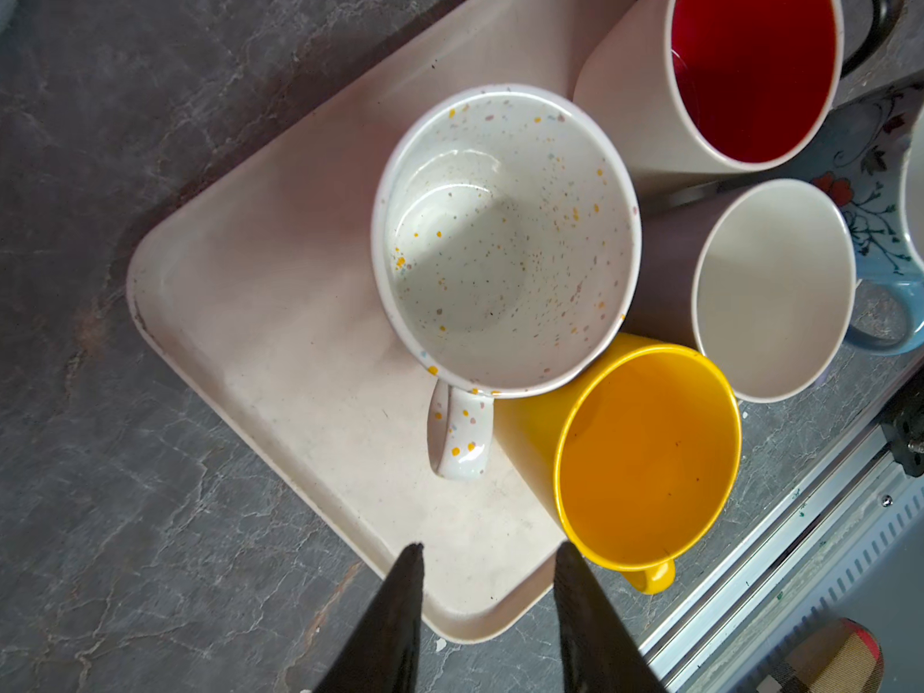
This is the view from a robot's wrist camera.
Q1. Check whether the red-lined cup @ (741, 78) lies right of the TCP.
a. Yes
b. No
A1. a.

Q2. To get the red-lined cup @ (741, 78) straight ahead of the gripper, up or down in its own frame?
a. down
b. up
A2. b.

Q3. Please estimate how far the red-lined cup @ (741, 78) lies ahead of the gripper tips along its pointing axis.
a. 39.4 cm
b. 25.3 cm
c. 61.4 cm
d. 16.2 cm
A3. d.

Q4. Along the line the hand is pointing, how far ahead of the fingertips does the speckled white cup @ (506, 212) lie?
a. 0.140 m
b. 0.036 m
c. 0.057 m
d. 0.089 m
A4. a.

